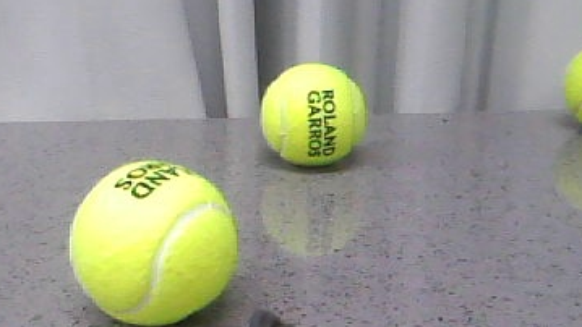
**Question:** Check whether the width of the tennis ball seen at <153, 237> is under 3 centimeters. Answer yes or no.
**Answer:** no

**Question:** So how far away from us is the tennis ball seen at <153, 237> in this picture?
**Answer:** Looking through the camera, the tennis ball seen at <153, 237> is about 30.1 centimeters away.

